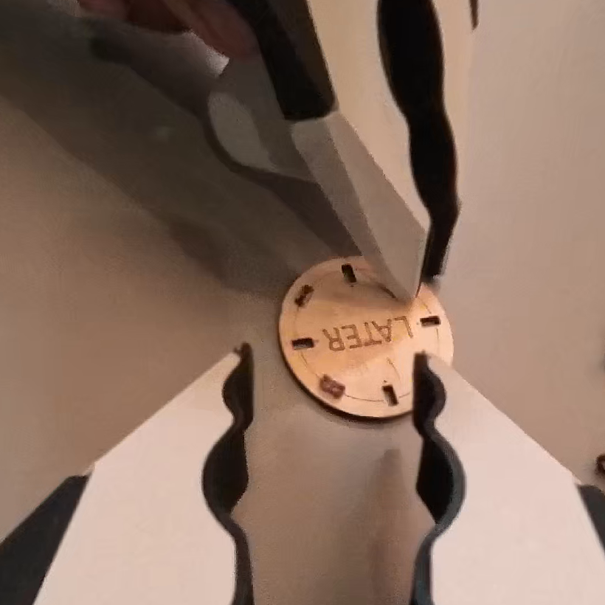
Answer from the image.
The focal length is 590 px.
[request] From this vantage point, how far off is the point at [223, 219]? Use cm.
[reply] 19.1 cm.
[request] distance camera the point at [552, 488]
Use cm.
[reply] 8.5 cm.
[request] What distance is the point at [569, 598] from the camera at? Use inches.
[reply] 2.6 in.
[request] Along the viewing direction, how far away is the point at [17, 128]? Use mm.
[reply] 196 mm.
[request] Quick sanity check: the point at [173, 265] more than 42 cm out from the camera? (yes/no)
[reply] No.
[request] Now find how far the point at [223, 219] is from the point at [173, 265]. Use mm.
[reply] 23 mm.
